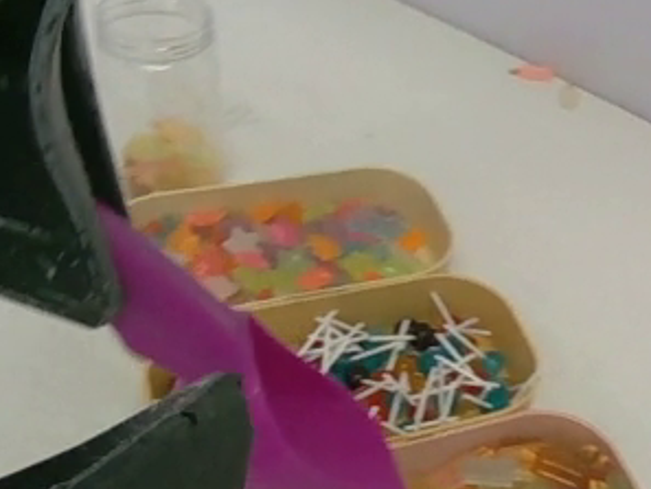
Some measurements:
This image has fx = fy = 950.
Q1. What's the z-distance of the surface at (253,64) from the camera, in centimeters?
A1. 76.5 cm.

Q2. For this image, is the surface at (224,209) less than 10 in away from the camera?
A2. No.

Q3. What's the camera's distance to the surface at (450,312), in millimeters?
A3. 526 mm.

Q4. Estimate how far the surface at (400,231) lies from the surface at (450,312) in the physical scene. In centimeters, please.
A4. 8.4 cm.

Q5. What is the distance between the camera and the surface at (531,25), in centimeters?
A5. 76.9 cm.

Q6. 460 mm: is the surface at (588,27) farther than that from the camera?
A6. Yes.

